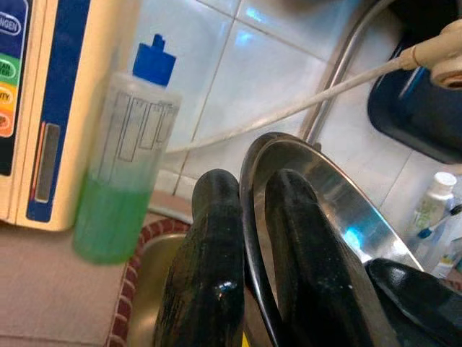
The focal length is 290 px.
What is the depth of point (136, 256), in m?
0.306
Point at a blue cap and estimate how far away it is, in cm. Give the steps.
Pixel: (153, 65)
Edges: (149, 80), (162, 37)
Size in the image = √((162 - 149)² + (80 - 37)²) = 45 px
Physical size ≈ 3.6 cm
Depth = focal length × physical size / size in the image = 290 × 3.6 / 45 = 23.2 cm
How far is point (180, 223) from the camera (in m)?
0.393
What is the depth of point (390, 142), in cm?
52.1
